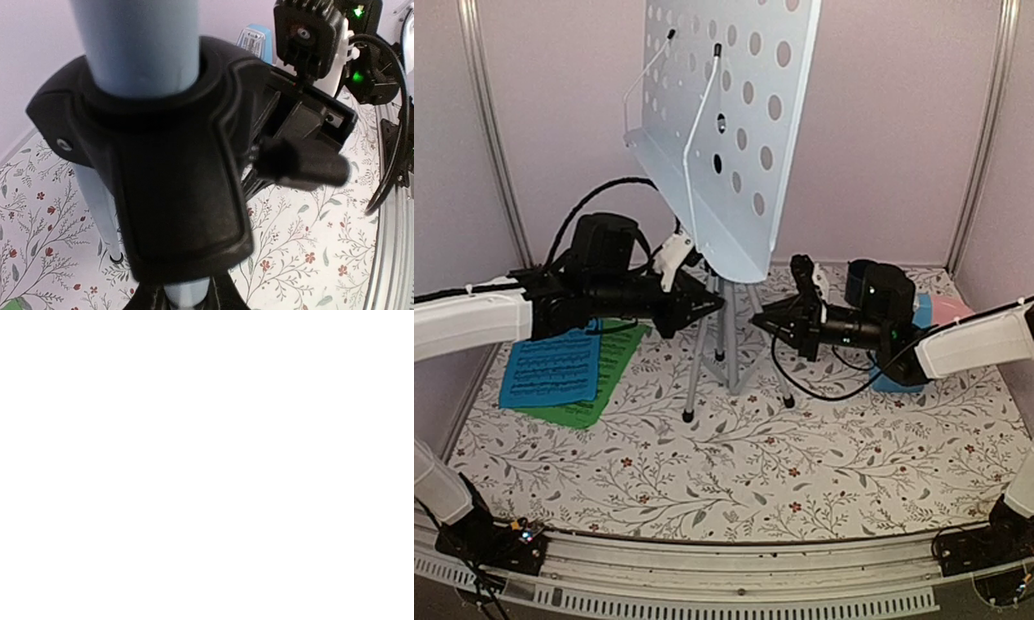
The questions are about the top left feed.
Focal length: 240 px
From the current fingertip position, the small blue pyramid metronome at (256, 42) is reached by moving 0.108 m right, 0.073 m up and 0.309 m forward.
